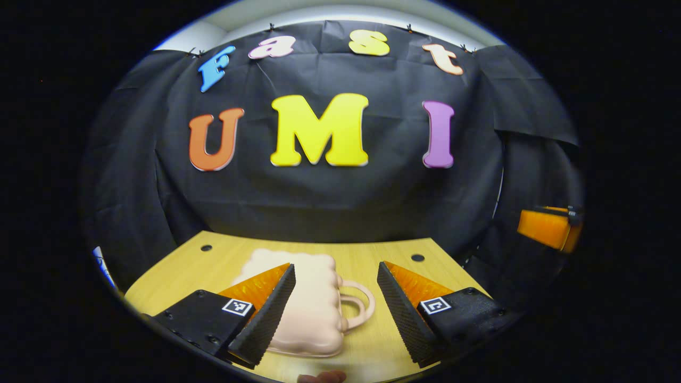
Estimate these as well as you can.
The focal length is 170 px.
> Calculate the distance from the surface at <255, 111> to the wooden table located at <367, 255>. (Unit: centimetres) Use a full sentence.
The distance of the surface at <255, 111> from the wooden table located at <367, 255> is about 70.8 centimetres.
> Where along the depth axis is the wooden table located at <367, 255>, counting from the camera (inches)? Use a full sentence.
The depth of the wooden table located at <367, 255> is 21.4 inches.
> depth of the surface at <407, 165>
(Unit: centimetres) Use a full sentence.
The camera sees the surface at <407, 165> at a depth of 55.5 centimetres.
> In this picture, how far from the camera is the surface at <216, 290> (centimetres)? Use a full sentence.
Seen from the camera, the surface at <216, 290> lies at a depth of 28.6 centimetres.
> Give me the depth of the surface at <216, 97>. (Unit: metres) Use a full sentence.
In this image, the depth of the surface at <216, 97> is roughly 0.461 metres.
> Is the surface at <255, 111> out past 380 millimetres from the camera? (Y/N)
Y.
